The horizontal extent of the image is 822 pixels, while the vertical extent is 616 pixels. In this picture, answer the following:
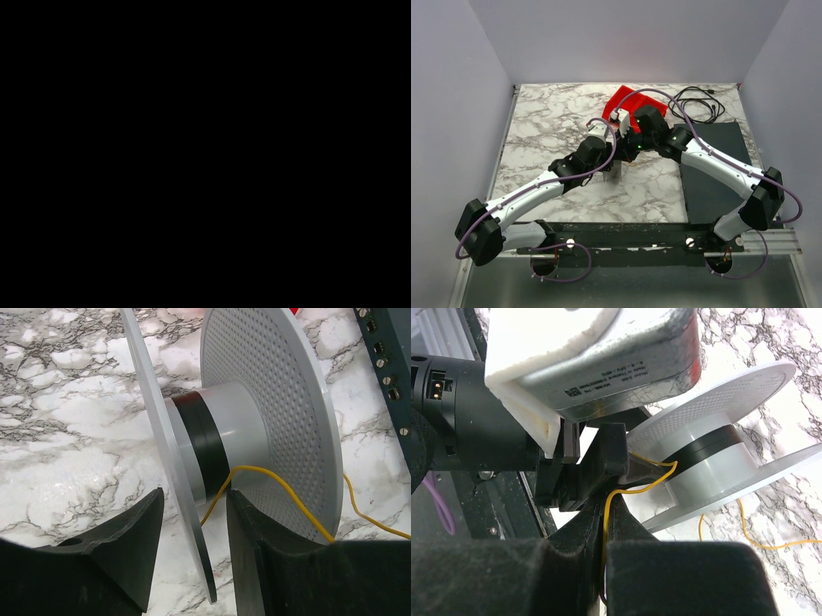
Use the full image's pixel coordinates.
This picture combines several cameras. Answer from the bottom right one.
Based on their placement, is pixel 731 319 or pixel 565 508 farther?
pixel 731 319

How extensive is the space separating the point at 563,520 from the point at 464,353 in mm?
370

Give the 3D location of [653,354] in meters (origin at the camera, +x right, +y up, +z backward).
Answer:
(0.009, 0.026, -0.061)

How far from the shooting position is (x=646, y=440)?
18.8 cm

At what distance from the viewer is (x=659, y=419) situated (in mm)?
161

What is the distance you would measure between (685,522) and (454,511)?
0.40 m

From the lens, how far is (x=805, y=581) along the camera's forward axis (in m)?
0.29

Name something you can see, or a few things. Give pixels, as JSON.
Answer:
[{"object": "thin yellow wire", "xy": [605, 527]}]

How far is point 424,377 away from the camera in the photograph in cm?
10.7

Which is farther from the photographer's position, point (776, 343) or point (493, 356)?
point (776, 343)

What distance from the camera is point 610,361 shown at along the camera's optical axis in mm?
62

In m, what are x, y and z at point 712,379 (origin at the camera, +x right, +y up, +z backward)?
(0.129, 0.114, -0.342)

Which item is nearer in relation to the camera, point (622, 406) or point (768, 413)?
point (622, 406)

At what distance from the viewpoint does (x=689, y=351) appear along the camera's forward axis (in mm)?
63

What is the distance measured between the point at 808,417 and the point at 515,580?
37.6cm

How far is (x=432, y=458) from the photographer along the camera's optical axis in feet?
0.39

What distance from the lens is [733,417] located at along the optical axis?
0.24 meters

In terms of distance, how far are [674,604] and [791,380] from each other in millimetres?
376
